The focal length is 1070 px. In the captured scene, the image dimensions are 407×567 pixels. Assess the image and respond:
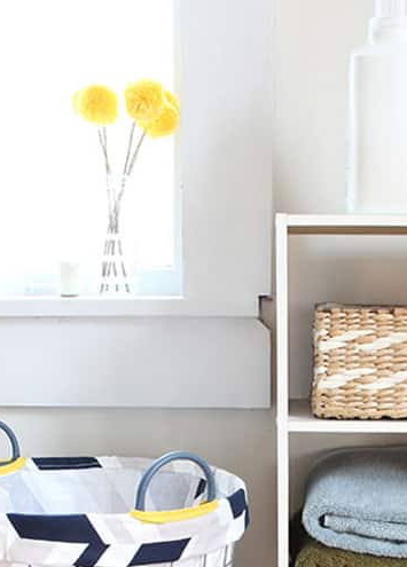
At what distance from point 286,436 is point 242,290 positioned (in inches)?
12.7

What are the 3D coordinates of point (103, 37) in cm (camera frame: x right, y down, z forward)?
(-16, -40, 179)

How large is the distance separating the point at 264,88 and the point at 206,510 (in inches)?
26.2

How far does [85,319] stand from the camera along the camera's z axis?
5.41 ft

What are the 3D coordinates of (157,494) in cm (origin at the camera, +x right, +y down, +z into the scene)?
(-7, 31, 155)

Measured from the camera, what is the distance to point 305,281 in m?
1.65

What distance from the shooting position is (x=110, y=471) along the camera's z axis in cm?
156

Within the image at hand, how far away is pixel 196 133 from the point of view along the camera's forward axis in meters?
1.62

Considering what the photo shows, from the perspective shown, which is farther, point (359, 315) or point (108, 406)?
point (108, 406)

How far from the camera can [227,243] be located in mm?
1621

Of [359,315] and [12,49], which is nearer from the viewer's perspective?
[359,315]

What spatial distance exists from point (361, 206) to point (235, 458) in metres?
0.48

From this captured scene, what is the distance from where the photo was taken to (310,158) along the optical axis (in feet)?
5.37

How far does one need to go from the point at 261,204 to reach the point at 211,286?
143mm

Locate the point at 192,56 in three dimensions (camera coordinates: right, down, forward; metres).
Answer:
(-0.02, -0.33, 1.62)

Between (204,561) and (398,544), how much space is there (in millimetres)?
267

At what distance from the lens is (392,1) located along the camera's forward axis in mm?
1396

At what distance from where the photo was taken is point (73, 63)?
1.79m

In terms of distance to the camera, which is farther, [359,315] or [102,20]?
[102,20]

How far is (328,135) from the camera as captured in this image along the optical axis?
163 centimetres

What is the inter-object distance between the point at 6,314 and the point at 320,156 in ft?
1.75
